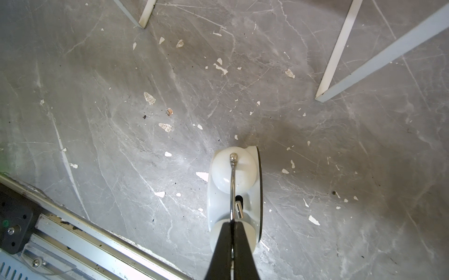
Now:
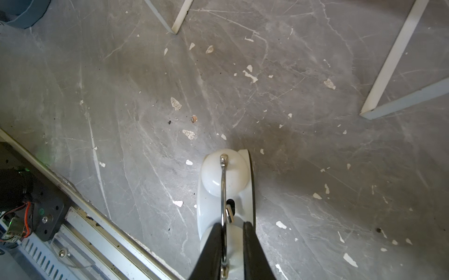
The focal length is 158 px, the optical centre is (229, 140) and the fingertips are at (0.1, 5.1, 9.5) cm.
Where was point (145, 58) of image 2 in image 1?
[112, 53]
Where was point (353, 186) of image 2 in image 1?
[313, 159]
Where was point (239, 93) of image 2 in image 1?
[211, 85]
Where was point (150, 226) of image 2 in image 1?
[133, 220]
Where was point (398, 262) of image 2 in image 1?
[349, 216]
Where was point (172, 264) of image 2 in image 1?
[159, 252]
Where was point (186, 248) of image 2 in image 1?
[172, 235]
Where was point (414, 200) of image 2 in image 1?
[358, 165]
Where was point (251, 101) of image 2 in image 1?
[223, 91]
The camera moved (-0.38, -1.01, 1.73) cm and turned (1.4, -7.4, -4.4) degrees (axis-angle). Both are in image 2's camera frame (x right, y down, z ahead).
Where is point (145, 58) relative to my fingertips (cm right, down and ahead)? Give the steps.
In image 1: (112, 53)
Lens distortion: small
With the camera's turn undone = (112, 53) rotated by (-1.4, 7.4, 4.4) degrees = (148, 57)
Disparity in x = 148 - 145 = 3 px, too small to triangulate
Depth ≈ 24.9 cm
Right of the camera ≈ -13.3 cm
Down from the camera ≈ -12.1 cm
From the fingertips = (right, down, depth) - fingertips = (-13.3, -12.1, 24.9) - (0.1, 5.1, 9.5) = (-13.4, -17.2, 15.4) cm
Between the fingers? no
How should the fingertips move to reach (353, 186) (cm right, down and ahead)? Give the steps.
In image 1: (313, 159)
Lens distortion: small, but non-square pixels can throw off triangulation
Depth ≈ 18.1 cm
Right of the camera ≈ 14.2 cm
Down from the camera ≈ 4.9 cm
From the fingertips = (right, down, depth) - fingertips = (14.2, 4.9, 18.1) - (0.1, 5.1, 9.5) = (14.1, -0.2, 8.6) cm
Between the fingers? no
